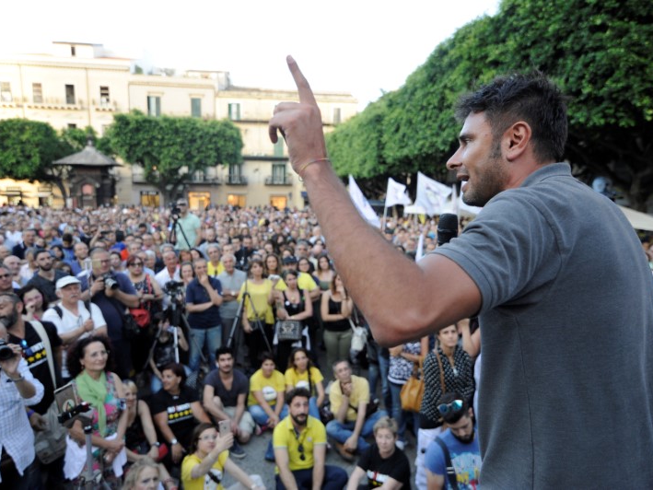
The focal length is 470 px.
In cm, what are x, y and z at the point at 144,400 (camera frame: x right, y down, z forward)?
(-206, 175, 526)

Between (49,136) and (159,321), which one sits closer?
(159,321)

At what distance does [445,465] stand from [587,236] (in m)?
3.25

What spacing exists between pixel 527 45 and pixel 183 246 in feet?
31.7

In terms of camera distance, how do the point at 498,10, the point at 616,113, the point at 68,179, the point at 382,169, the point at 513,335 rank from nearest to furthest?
the point at 513,335, the point at 616,113, the point at 498,10, the point at 382,169, the point at 68,179

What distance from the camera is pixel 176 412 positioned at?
209 inches

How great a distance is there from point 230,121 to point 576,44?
39.3m

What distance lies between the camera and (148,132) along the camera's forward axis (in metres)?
39.8

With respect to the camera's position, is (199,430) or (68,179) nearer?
(199,430)

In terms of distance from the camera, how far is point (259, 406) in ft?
20.2

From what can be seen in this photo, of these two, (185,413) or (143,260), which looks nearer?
(185,413)

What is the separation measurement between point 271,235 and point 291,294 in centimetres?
668

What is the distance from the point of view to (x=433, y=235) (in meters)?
13.9

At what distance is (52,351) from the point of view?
4394 mm

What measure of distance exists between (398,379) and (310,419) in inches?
47.1

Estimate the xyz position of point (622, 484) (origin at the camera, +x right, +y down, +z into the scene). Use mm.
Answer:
(636, 516, 1015)

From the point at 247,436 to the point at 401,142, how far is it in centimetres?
1826

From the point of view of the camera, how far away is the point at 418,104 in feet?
61.8

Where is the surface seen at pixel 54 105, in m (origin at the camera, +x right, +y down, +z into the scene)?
(-26.70, -13.71, 45.71)

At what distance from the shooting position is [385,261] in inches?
35.4

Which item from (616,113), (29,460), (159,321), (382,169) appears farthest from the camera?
(382,169)

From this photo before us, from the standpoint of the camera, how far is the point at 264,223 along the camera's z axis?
745 inches

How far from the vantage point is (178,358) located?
638cm
